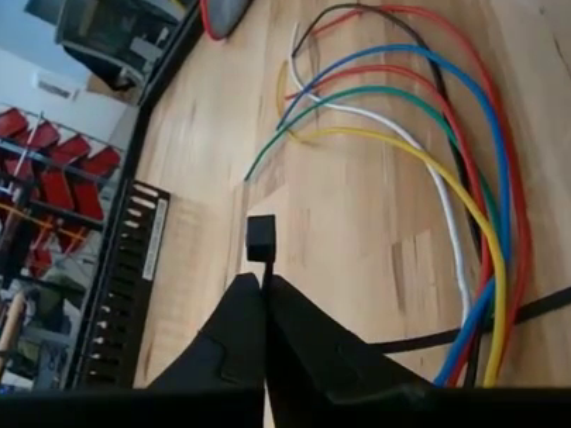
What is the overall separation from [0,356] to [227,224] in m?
2.27

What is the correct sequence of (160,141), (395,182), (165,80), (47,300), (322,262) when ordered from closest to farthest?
(395,182) < (322,262) < (160,141) < (165,80) < (47,300)

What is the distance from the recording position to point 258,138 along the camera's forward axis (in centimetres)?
31.5

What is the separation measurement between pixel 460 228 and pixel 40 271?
3145mm

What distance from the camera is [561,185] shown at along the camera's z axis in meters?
0.13

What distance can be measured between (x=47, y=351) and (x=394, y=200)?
2715 mm

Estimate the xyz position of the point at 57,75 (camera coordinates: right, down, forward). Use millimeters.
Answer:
(-1852, -1130, 3488)

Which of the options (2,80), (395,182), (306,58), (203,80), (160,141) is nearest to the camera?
(395,182)

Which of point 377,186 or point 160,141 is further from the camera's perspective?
point 160,141

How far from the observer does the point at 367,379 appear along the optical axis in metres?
0.06

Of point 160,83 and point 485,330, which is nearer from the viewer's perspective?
point 485,330

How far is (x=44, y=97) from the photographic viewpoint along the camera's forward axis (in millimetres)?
3477

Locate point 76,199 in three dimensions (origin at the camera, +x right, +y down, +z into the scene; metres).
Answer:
(-1.545, -0.111, 3.203)

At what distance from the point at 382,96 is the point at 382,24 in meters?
0.04

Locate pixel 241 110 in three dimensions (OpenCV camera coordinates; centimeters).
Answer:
(-3.6, -8.2, 36.0)

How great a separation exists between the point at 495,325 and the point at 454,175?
0.06m

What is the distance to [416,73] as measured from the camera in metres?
0.20

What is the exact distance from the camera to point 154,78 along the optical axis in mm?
700

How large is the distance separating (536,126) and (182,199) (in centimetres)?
32.0

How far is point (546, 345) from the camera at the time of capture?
0.12 metres

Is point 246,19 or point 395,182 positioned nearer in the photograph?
point 395,182

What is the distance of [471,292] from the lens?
0.472 ft

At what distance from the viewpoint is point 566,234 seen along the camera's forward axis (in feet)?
0.42
